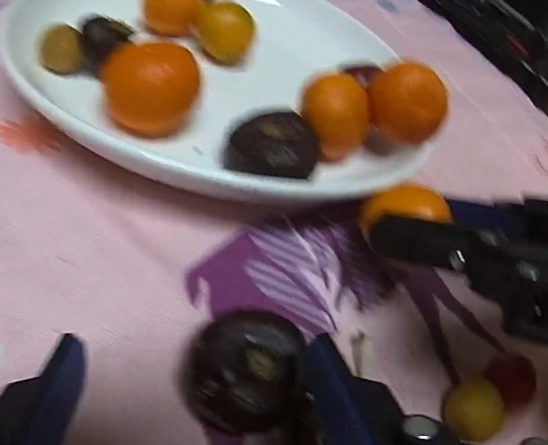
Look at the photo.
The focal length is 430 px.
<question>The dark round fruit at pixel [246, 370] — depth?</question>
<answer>About 0.130 m.</answer>
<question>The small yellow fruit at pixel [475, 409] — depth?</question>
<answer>About 0.150 m.</answer>
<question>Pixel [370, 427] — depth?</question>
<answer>About 0.080 m.</answer>
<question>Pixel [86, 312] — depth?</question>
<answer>About 0.139 m.</answer>
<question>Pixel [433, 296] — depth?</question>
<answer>About 0.205 m.</answer>
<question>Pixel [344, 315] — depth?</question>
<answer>About 0.179 m.</answer>
